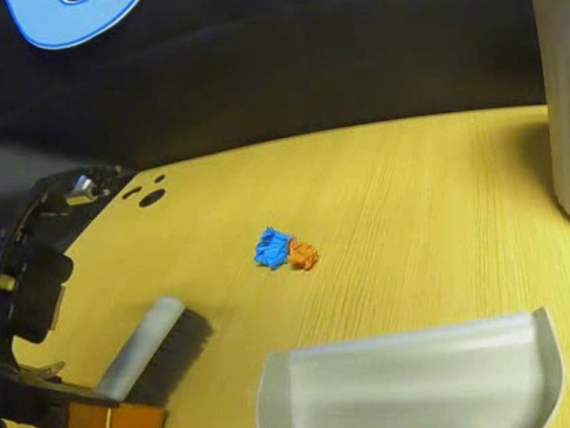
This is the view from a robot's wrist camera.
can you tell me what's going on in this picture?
a robot's wrist or gripper camera looks over a wooden surface with two small crumpled bits in the middle, a brush at the left and a pale scoop-like pan at the front.

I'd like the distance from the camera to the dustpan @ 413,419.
About 0.240 m

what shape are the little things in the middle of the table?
they're irregular, crumpled little clumps.

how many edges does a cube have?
twelve

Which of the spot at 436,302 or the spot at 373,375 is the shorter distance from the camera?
The spot at 373,375

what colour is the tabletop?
yellowish wood colour

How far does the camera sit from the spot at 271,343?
About 0.357 m

